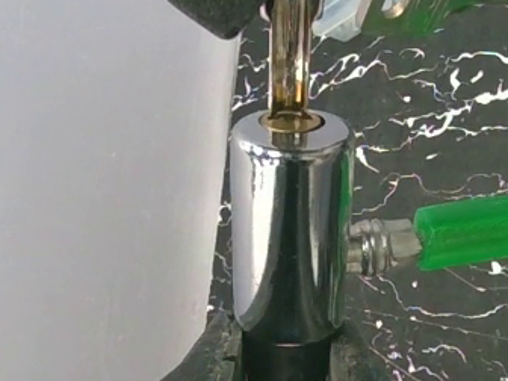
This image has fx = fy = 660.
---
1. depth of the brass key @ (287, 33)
10.1 cm
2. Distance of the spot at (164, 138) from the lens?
73.4 cm
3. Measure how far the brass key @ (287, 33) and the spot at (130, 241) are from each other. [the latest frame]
62.7 cm
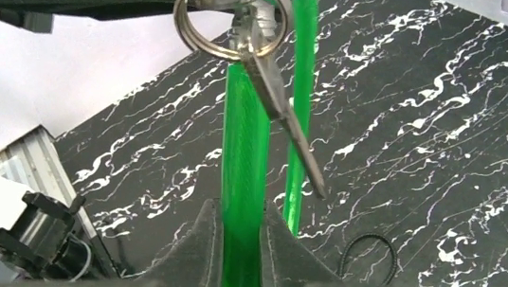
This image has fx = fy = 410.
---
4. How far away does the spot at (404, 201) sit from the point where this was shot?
51.1 cm
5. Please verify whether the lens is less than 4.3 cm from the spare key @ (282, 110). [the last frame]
No
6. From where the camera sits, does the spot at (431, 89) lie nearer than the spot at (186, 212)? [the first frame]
Yes
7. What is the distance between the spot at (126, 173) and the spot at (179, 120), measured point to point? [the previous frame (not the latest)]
8.8 cm
